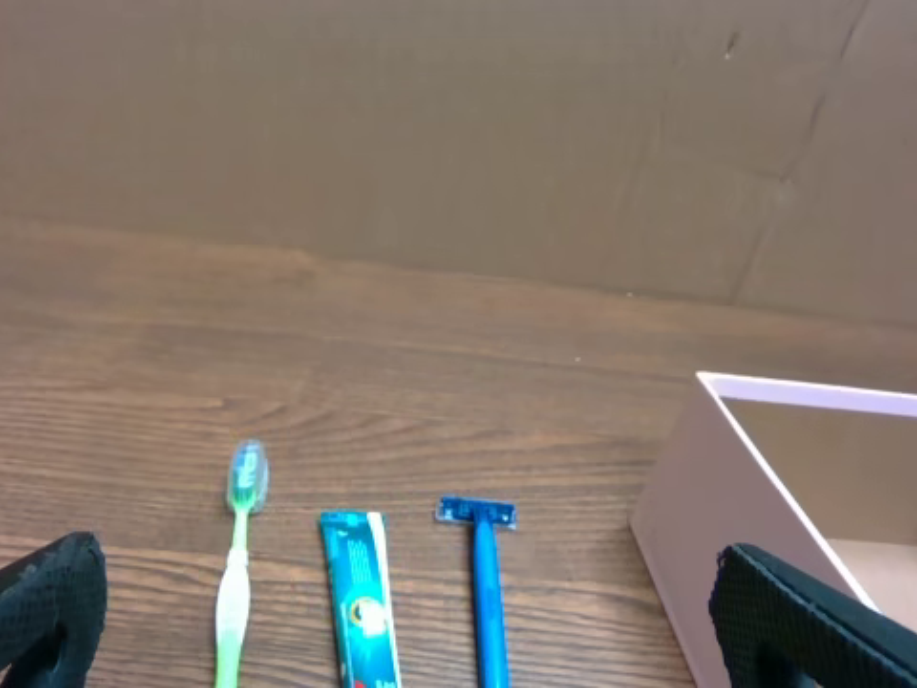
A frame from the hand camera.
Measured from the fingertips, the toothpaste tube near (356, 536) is 216 mm away.
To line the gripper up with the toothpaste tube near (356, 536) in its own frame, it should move 28 mm to the left and 143 mm down.
